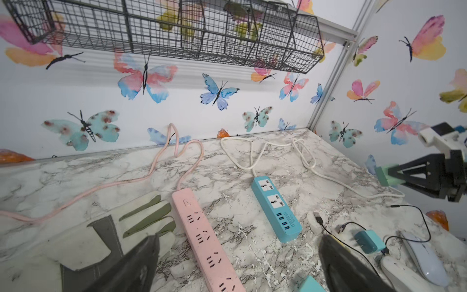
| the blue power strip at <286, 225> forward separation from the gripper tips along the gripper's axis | 184 mm. |
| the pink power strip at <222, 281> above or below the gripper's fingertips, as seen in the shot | Below. |
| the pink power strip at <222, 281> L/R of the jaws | Left. |
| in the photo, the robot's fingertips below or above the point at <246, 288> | Above. |
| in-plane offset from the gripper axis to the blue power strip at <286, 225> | Right by 109 mm, down by 210 mm. |
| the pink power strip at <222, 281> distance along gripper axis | 79 mm. |
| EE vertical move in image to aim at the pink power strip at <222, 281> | Down. |
